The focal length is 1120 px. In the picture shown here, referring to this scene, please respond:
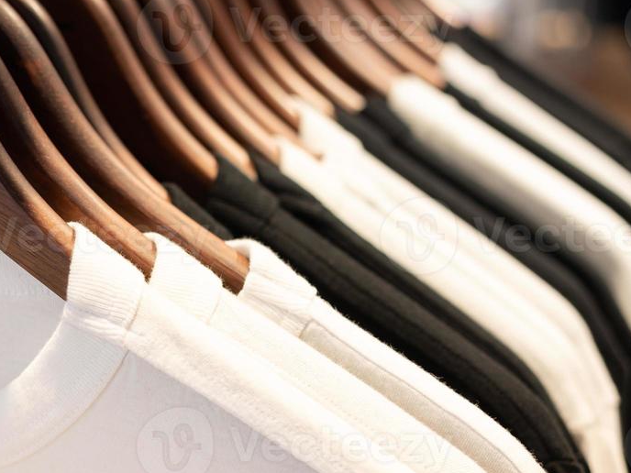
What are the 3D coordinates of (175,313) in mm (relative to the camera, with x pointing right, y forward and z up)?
(-66, 520, -36)

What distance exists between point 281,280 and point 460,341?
0.12m

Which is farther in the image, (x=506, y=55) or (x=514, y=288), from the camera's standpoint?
(x=506, y=55)

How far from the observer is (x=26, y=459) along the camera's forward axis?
0.56 m

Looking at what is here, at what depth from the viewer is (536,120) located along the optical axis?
3.23ft

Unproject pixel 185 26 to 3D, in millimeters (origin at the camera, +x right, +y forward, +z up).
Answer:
(-93, 794, 150)

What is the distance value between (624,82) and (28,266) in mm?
2826

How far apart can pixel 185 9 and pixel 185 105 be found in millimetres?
104

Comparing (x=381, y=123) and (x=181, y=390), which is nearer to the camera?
(x=181, y=390)

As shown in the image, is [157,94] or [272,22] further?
[272,22]

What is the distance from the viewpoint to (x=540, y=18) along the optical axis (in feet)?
7.99

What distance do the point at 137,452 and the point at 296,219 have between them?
7.7 inches

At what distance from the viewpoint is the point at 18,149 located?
1.91 feet

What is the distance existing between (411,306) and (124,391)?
18 cm

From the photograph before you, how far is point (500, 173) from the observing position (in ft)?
2.82

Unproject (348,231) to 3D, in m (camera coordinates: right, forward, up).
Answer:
(0.02, 0.68, 0.00)

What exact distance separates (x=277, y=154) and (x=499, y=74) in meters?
0.39

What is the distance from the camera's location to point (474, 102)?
95cm

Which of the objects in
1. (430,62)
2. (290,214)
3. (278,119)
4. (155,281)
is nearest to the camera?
(155,281)

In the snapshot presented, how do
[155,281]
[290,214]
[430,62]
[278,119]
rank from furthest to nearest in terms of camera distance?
1. [430,62]
2. [278,119]
3. [290,214]
4. [155,281]

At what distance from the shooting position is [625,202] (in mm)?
919

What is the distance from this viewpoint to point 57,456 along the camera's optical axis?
561 mm

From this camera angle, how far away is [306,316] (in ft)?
1.85
